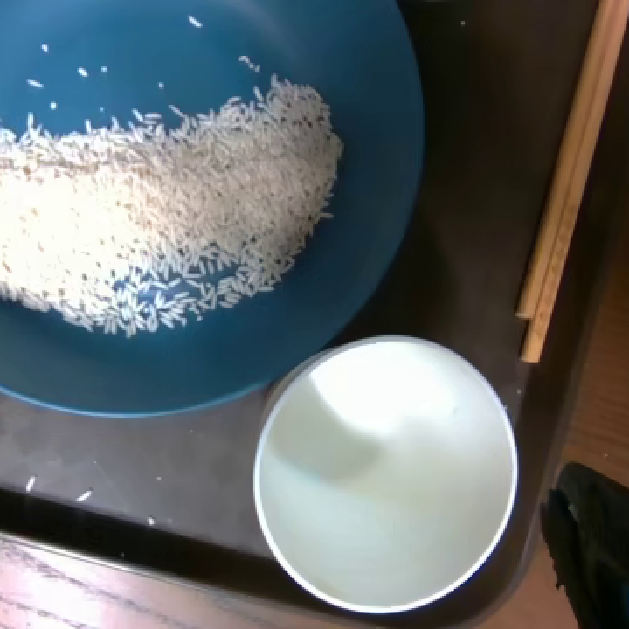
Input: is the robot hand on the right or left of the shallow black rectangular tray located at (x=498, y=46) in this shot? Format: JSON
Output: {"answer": "left"}
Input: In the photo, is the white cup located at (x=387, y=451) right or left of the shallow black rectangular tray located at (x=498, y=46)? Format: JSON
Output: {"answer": "left"}
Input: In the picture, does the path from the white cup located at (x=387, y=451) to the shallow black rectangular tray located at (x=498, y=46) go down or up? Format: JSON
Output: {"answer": "up"}
